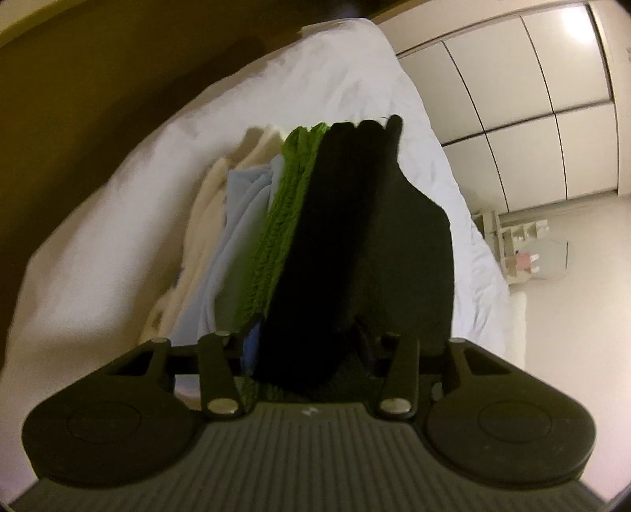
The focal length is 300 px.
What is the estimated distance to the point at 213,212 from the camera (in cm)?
25.6

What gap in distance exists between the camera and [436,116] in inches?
69.61

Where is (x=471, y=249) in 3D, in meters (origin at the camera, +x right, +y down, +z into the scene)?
(0.776, -0.020, 1.281)

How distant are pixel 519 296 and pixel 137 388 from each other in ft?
7.857

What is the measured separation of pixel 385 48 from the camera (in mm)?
810

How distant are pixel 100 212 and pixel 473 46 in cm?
201.9

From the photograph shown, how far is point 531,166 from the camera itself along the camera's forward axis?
5.573ft

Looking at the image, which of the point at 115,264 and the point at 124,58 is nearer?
the point at 115,264

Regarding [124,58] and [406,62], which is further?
[406,62]

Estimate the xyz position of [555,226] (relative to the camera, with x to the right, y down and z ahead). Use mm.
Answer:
(2105, -239, 1871)

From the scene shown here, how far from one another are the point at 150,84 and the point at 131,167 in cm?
100.8

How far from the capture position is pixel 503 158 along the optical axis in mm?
1780

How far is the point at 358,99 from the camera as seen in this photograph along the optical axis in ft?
1.788

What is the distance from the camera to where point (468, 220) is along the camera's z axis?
1.309 metres

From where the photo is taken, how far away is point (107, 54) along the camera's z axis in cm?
72.5

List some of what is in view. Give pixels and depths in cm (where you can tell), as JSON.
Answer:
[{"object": "white bed", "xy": [130, 244], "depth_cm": 20.2}, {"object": "folded black garment", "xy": [355, 252]}]

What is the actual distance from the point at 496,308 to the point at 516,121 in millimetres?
1312

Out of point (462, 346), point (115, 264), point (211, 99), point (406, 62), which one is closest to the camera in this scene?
point (462, 346)
